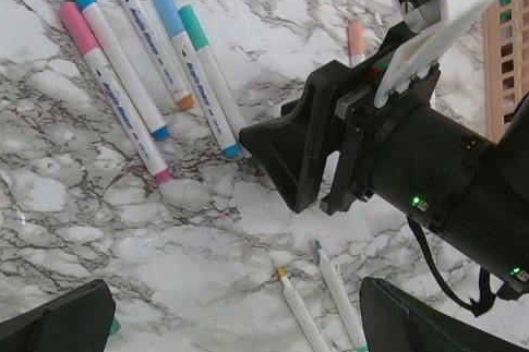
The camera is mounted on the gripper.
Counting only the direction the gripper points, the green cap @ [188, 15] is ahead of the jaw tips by 235 millimeters.
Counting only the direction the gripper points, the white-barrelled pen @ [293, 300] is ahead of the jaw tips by 99 millimeters.
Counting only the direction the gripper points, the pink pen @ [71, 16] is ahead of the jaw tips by 191 millimeters.
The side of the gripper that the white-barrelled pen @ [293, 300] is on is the right.
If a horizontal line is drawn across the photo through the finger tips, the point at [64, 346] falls below it.
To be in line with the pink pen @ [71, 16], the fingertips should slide 105 millimeters to the left.
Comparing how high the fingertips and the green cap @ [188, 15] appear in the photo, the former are lower.
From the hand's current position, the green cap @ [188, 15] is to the left.
